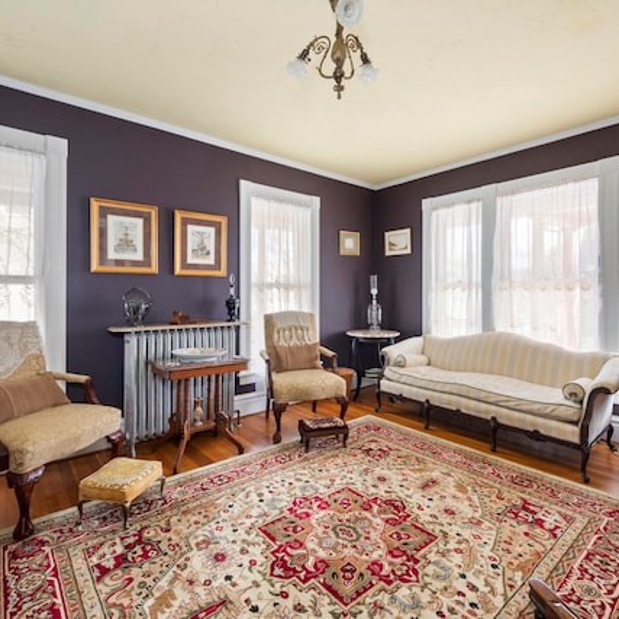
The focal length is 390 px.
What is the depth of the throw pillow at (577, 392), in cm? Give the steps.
Endpoints: (561, 389), (590, 389)
True size ≈ 21.1 cm
Apparent size = 590 - 561 = 29 px
Depth = focal length × true size / apparent size = 390 × 21.1 / 29 = 283.8 cm
